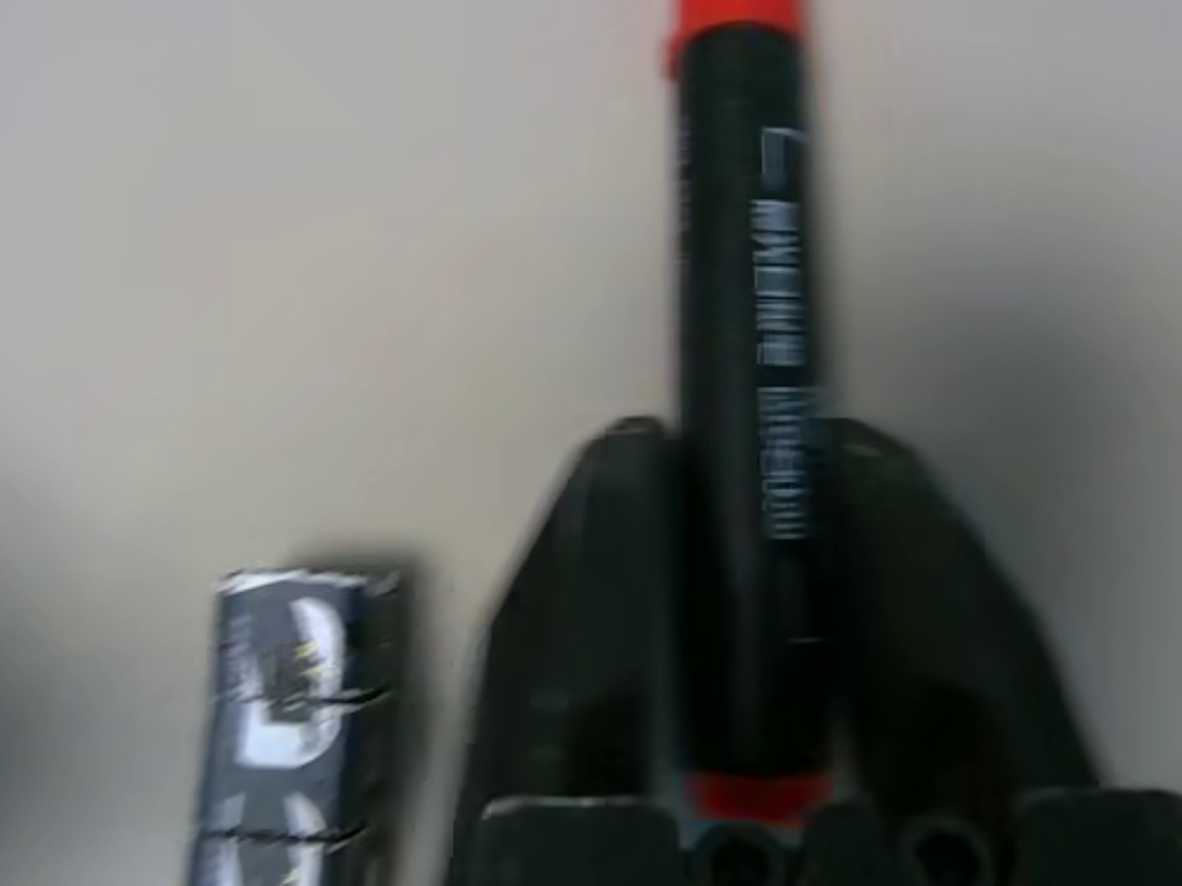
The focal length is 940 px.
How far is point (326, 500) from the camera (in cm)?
11.8
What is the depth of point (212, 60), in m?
0.128
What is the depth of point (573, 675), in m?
0.079
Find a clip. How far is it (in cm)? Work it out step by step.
Position in the image: (290, 758)
Edge pixels: (204, 755), (407, 780)
Apparent span = sqrt((407 - 204)**2 + (780 - 755)**2) = 205 px
Actual span ~ 2.3 cm
Distance = focal length * actual span / apparent span = 940 * 2.3 / 205 = 10.5 cm
